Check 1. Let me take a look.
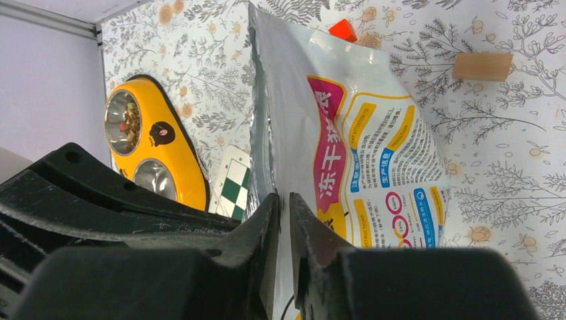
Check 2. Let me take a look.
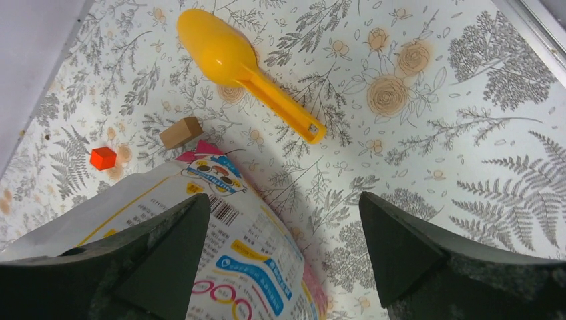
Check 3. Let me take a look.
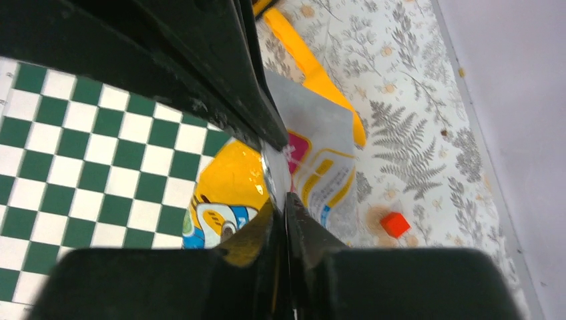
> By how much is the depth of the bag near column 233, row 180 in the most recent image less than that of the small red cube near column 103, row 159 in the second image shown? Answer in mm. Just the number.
252
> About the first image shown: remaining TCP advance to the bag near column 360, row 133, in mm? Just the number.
66
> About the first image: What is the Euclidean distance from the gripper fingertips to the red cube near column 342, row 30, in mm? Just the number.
303
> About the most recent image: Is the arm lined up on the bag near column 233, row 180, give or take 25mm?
no
